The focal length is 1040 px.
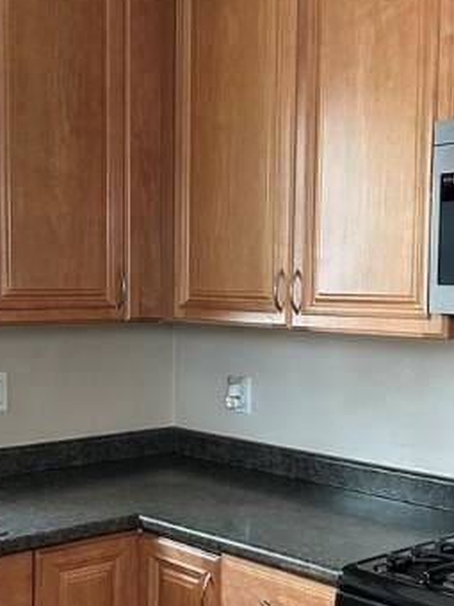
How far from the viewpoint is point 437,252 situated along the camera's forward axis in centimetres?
219

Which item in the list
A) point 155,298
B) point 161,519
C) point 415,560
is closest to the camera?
point 415,560

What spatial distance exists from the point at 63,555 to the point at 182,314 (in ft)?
2.60

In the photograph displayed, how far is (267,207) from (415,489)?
79cm

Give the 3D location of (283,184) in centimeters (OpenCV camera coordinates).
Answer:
(14, -29, 256)

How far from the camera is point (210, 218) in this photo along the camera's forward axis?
276 centimetres

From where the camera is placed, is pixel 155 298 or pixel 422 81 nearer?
pixel 422 81

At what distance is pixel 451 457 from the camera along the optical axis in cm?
250

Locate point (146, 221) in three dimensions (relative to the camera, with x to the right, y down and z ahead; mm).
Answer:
(-218, -220, 2847)

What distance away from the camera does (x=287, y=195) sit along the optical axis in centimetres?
255

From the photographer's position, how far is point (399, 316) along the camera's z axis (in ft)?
7.49

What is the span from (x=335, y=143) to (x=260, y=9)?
44 cm

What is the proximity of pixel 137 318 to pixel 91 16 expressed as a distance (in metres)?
0.80

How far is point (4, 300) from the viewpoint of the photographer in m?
2.56

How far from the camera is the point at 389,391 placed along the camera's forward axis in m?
2.64

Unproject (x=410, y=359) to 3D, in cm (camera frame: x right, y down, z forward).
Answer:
(46, 14, 260)

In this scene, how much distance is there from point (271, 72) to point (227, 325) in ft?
2.35

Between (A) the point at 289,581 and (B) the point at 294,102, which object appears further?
(B) the point at 294,102

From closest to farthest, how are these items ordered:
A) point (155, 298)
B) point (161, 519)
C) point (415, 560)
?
point (415, 560) < point (161, 519) < point (155, 298)

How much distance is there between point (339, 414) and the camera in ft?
9.06

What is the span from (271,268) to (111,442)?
33.3 inches

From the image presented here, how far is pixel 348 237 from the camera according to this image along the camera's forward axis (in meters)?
2.40

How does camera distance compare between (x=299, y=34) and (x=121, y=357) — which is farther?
(x=121, y=357)
